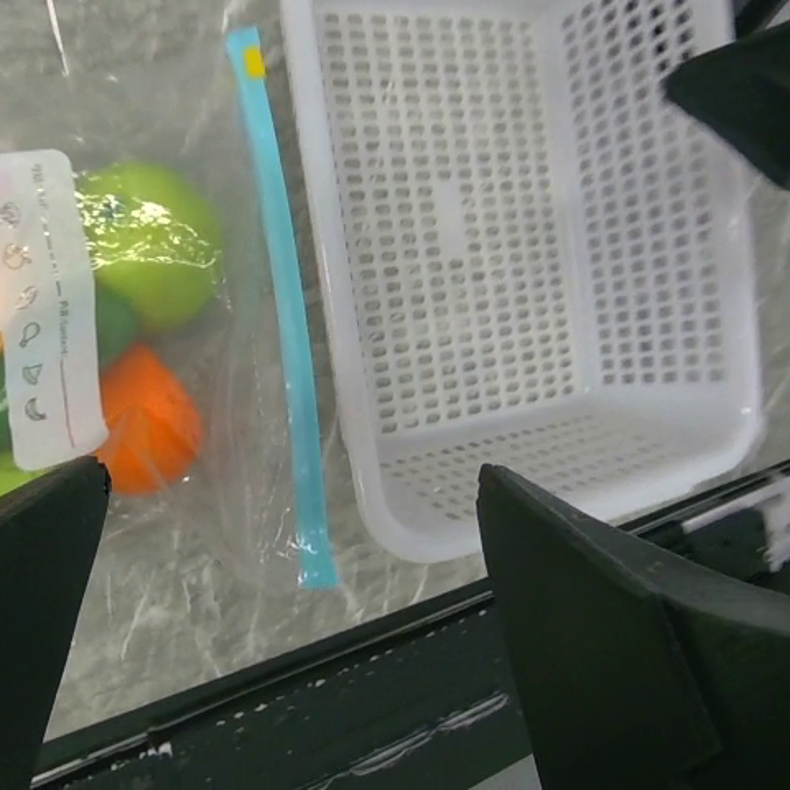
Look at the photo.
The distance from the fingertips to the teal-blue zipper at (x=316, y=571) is 5.7 in.
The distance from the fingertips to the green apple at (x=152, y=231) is 6.5 in.
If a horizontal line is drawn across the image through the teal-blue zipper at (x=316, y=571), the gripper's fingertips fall above it.
